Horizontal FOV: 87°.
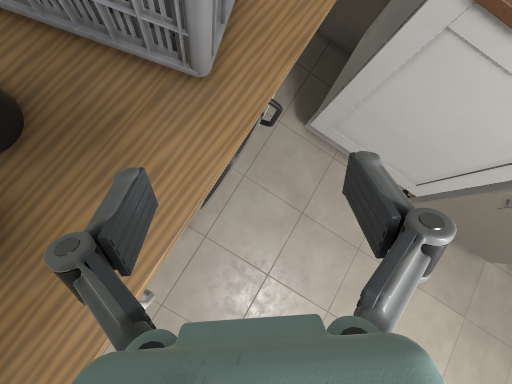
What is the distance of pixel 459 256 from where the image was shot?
141.6 cm

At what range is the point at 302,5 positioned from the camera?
40.5cm

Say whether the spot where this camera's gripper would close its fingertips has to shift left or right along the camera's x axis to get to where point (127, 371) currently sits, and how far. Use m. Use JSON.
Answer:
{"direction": "left", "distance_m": 0.020}

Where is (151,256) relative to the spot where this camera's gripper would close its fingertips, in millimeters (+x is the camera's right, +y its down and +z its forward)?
(-118, 82, 181)

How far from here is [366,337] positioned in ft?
0.177

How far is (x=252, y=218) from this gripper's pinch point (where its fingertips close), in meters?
1.124

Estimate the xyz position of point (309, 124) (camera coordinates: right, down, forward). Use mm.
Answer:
(262, -330, 1329)

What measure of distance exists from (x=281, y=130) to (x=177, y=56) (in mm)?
1050

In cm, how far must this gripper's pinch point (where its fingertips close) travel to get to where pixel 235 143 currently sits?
22.8

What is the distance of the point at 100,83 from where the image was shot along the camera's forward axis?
0.336 metres

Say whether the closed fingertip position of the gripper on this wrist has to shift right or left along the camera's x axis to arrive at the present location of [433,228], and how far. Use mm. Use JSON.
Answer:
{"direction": "right", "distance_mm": 61}

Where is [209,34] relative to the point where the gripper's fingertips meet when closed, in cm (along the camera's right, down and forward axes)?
(-4.4, -15.5, 14.3)

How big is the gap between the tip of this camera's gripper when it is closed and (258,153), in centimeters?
118.2

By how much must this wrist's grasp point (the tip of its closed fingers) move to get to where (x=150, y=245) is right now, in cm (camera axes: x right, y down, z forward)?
(-12.0, 6.9, 18.2)

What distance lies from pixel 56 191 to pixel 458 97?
2.968ft

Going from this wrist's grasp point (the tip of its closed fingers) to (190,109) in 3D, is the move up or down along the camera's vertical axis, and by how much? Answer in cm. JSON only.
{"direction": "up", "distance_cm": 10.0}

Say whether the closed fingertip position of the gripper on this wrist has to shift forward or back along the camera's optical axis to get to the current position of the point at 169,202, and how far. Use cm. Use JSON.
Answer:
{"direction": "forward", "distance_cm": 19.3}

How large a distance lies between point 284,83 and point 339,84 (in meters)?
0.393

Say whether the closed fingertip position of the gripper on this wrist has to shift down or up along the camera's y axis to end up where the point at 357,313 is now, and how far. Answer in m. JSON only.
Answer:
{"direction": "down", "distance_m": 0.041}

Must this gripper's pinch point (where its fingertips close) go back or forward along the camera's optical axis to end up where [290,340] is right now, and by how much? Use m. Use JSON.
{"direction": "back", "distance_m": 0.081}
